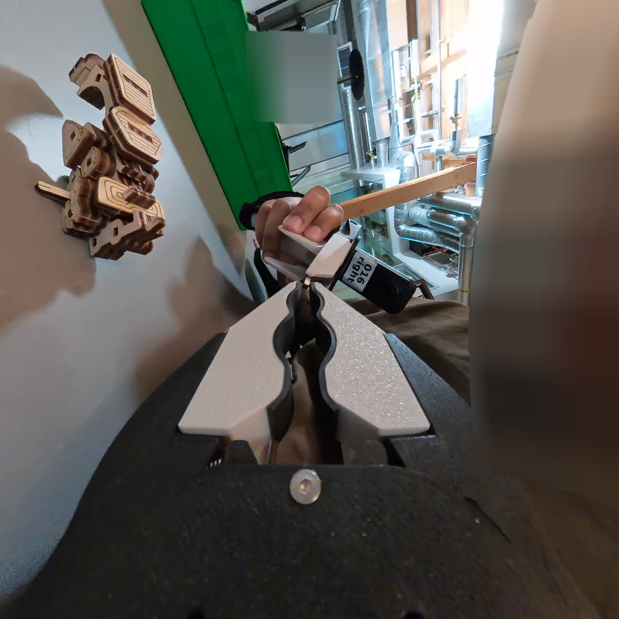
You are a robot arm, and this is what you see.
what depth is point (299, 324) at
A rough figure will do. I'd say 41 centimetres.
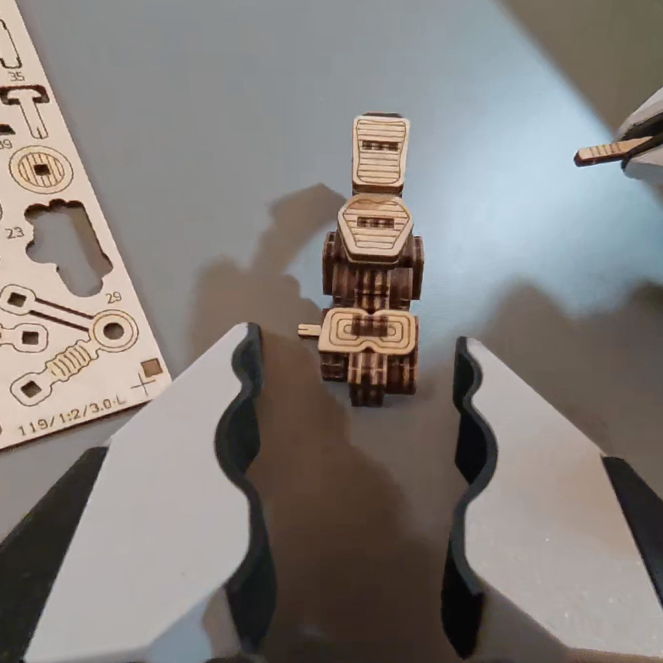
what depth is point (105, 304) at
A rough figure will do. I'd say 14 centimetres.
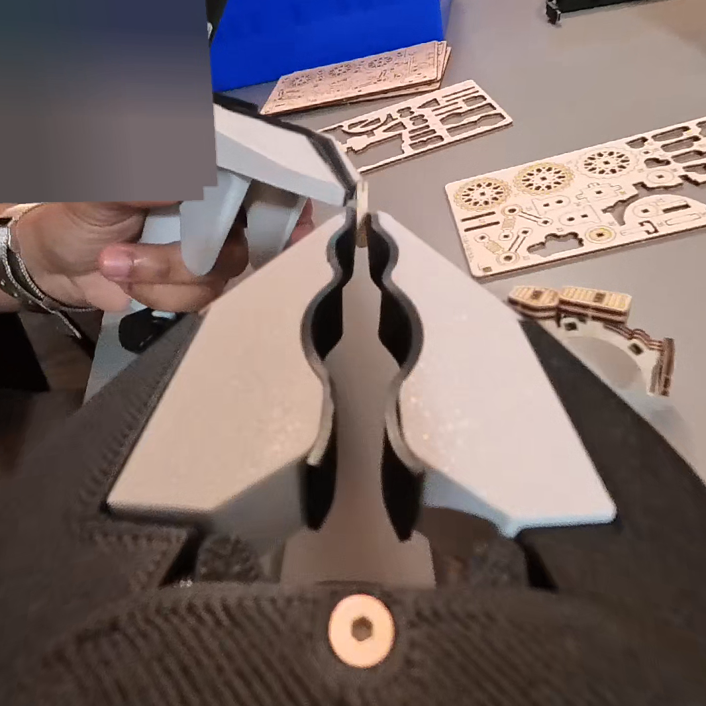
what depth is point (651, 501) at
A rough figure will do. I'd say 7 centimetres.
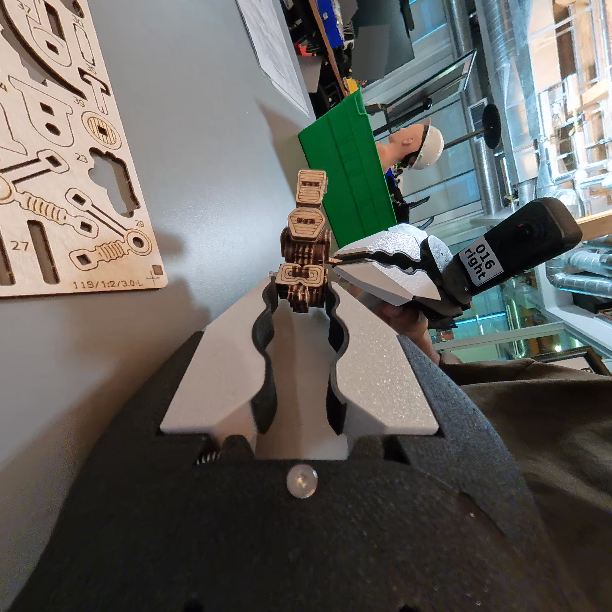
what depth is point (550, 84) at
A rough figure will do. I'd say 327 centimetres.
